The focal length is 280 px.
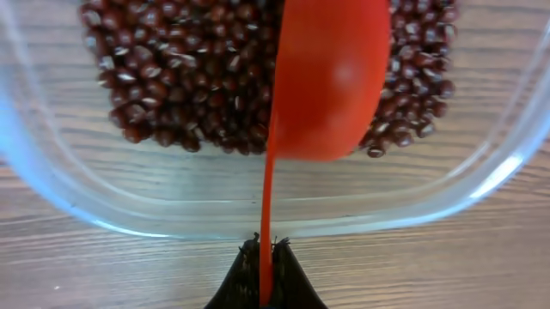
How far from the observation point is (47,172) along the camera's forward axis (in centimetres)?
15.3

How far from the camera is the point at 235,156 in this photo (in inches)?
6.44

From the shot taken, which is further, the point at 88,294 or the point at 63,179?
the point at 88,294

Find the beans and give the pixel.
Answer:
(190,78)

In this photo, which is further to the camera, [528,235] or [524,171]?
[528,235]

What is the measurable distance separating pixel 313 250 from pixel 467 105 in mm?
144

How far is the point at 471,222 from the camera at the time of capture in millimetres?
225

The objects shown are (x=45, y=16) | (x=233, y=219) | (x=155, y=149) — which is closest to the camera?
(x=45, y=16)

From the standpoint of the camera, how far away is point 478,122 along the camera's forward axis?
6.88 inches

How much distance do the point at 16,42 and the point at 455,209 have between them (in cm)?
28.5

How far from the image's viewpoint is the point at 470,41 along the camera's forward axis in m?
0.147

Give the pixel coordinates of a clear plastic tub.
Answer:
(104, 202)

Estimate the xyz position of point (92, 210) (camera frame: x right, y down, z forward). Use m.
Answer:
(-0.111, 0.035, 0.170)

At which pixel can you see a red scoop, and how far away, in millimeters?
(331, 78), 95 millimeters

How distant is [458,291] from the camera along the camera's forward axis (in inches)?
10.92

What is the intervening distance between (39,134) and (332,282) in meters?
0.232

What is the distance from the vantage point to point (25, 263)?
184 mm

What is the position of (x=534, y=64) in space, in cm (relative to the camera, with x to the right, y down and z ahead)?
(15.1, -5.1, 15.9)

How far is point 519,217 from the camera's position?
23.0 centimetres

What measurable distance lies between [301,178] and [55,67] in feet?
0.461
